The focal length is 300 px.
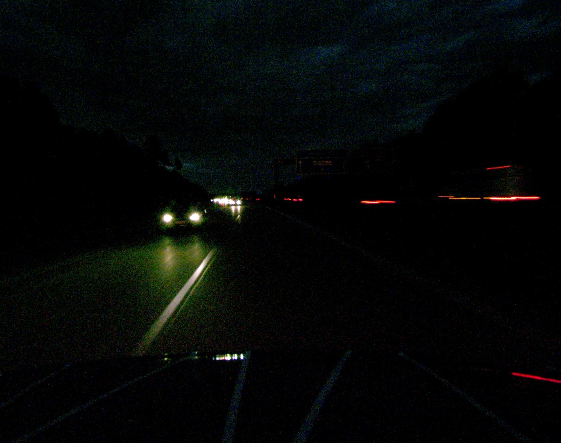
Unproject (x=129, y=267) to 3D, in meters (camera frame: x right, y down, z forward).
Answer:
(-3.93, 1.19, 7.43)

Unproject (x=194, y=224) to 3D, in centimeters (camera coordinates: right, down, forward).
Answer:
(-435, 14, 1447)

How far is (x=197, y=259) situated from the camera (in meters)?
8.27

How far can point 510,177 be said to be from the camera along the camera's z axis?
28302mm

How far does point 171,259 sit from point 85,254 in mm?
3549

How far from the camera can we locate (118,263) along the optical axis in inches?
307

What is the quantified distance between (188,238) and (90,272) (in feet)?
19.3

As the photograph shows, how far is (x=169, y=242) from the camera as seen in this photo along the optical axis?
11705 mm

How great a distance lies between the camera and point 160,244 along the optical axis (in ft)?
37.0

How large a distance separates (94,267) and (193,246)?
3587 millimetres

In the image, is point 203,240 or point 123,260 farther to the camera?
point 203,240

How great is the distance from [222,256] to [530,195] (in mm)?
29723

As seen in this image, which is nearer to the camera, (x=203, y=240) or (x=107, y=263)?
(x=107, y=263)

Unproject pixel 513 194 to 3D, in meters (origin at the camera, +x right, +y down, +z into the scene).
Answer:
(19.97, -2.39, 28.20)

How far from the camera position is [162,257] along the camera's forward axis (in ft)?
28.4

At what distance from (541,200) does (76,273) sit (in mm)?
34778

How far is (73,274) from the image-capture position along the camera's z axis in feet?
22.1

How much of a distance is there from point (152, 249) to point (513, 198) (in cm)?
3054

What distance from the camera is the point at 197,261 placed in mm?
7975

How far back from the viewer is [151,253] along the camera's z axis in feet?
30.4
